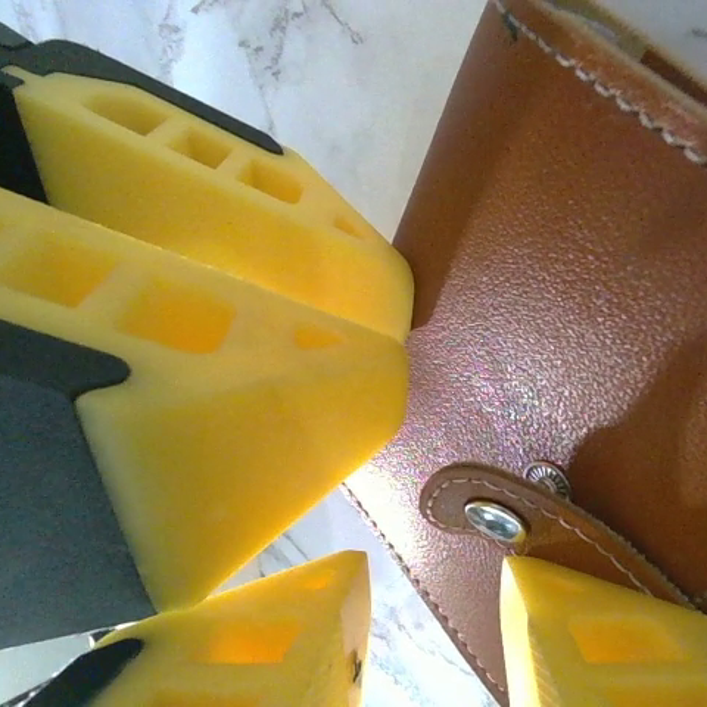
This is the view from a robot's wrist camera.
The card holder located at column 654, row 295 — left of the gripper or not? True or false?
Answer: false
